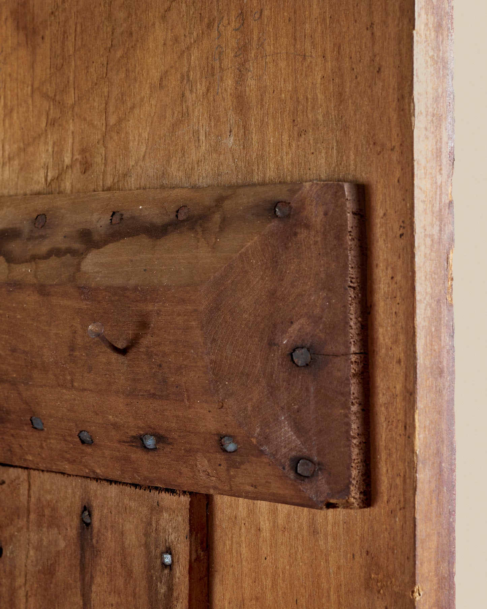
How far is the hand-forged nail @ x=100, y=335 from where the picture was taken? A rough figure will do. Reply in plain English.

From the lens, the hand-forged nail @ x=100, y=335 is about 383 mm away.

